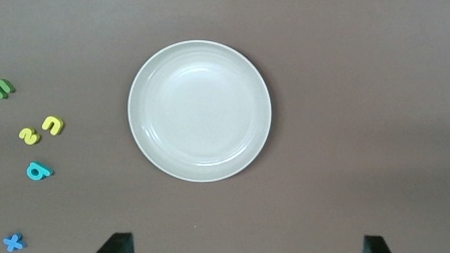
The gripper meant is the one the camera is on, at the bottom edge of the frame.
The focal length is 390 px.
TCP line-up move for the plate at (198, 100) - 4 in left, then 1 in up
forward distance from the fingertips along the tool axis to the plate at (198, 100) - 16 in
